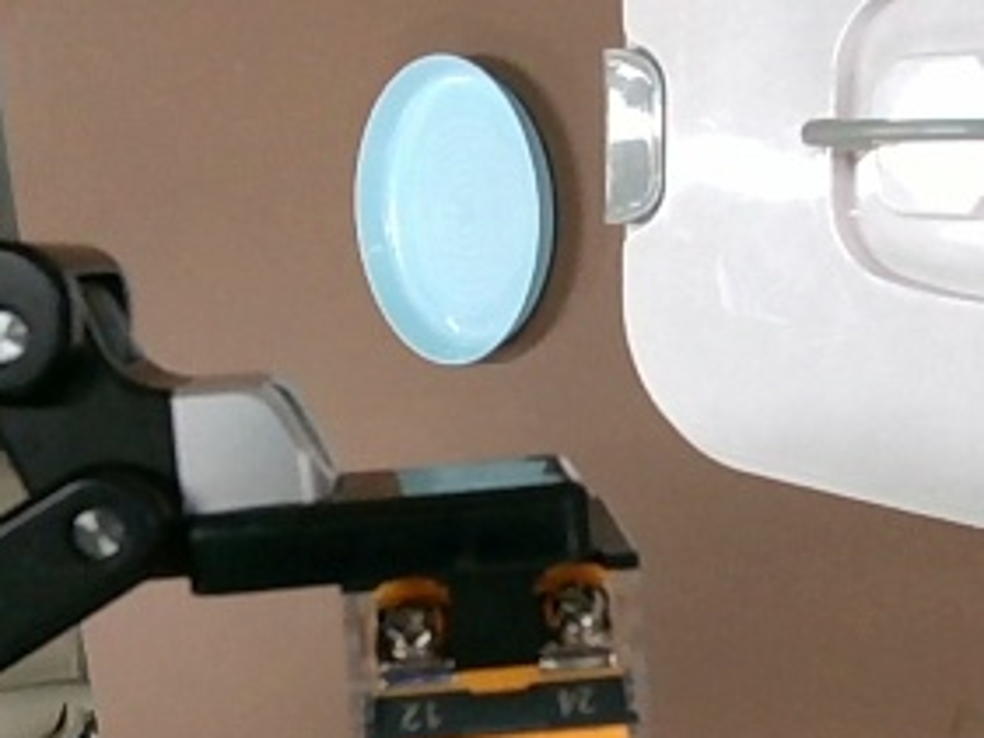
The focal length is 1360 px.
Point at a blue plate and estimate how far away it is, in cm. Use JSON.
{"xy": [449, 176], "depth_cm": 79.6}
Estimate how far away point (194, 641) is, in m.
1.192
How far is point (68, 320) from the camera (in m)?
0.124
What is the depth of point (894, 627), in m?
0.625
